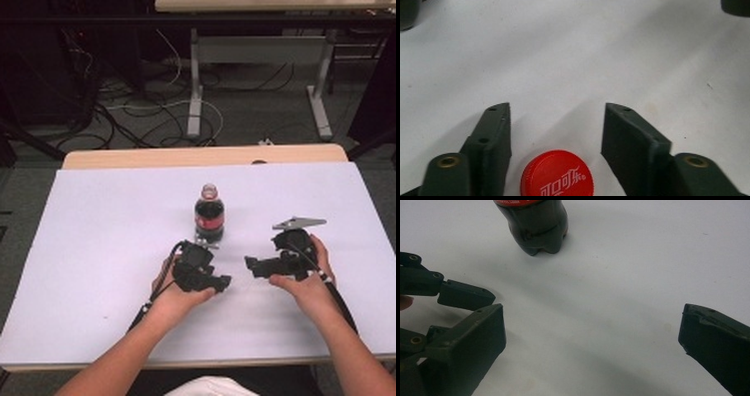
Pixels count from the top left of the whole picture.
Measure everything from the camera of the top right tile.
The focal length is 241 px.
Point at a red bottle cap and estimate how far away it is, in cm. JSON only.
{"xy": [556, 186], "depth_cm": 10.6}
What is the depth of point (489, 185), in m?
0.07
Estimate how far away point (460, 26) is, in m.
0.13
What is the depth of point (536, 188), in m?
0.10
